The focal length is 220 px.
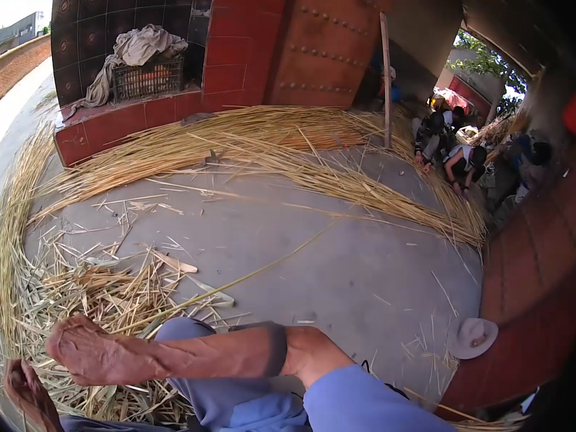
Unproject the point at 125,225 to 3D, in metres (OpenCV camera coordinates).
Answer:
(-0.684, 0.049, 0.753)

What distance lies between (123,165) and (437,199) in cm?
207.6

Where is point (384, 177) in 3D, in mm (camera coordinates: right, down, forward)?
(695, -266, 1462)

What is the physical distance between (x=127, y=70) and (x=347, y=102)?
182.1 cm

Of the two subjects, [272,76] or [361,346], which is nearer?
[361,346]

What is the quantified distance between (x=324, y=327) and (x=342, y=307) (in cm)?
11.5

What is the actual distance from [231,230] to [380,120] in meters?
2.023

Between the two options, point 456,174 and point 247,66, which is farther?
point 456,174

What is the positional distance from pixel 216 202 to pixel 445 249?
134.4cm

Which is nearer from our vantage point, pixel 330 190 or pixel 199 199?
pixel 199 199

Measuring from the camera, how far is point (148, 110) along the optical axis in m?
0.929

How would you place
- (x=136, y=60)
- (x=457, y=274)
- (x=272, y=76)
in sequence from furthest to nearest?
1. (x=272, y=76)
2. (x=457, y=274)
3. (x=136, y=60)

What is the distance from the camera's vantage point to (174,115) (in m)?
1.070

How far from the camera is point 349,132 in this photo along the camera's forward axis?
1.616 m

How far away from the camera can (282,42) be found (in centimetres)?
116.5

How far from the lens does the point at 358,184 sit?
124.5 cm

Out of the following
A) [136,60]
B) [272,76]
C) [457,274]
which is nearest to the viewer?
[136,60]

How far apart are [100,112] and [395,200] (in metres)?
1.788

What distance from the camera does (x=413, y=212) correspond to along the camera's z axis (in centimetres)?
125.0

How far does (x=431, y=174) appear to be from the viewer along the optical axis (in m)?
1.629

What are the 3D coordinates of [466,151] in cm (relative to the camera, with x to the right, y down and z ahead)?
(151.3, -49.9, 133.9)

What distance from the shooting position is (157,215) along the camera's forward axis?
83.7 centimetres

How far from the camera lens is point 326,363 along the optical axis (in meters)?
0.227
